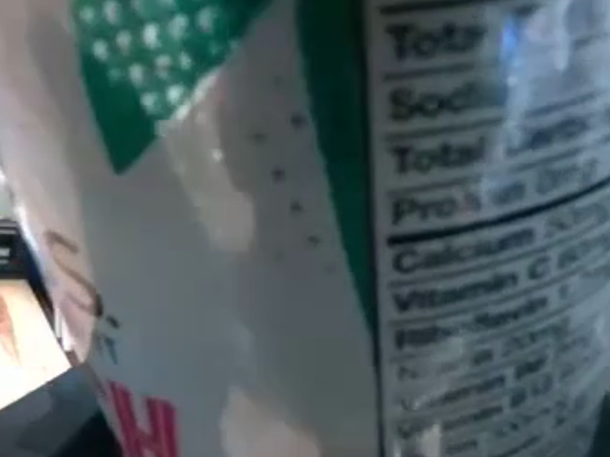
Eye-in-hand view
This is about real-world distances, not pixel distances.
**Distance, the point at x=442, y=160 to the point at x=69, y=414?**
approx. 50 millimetres

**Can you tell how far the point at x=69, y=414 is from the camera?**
approx. 66 millimetres

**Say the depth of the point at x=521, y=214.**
approx. 49 millimetres

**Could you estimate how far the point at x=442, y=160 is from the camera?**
approx. 45 millimetres

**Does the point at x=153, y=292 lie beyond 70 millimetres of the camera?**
no

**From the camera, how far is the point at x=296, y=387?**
approx. 54 millimetres

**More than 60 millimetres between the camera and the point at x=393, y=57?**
no

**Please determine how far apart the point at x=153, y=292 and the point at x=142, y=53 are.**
approx. 21 millimetres

